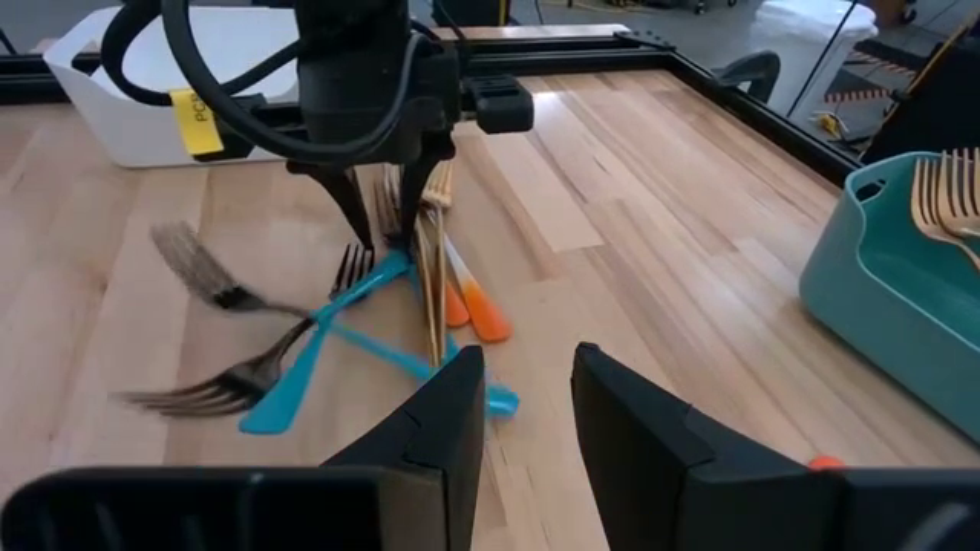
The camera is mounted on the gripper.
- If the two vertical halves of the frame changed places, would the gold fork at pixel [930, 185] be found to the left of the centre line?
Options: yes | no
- yes
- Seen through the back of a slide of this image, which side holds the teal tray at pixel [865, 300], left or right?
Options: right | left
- left
